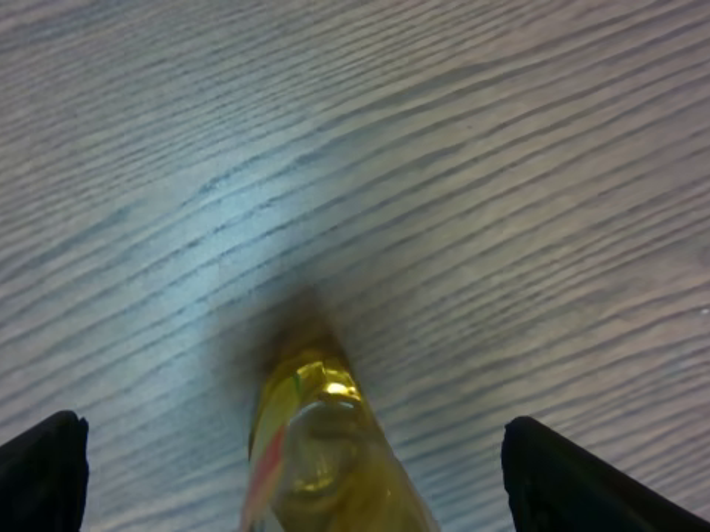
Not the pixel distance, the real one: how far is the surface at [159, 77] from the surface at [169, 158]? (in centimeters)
3.6 centimeters.
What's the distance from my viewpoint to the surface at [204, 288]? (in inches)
8.0 inches.
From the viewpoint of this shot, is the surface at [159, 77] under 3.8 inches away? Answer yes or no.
No.
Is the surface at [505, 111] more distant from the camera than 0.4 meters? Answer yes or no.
No.
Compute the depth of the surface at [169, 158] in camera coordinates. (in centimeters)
20.1 centimeters.
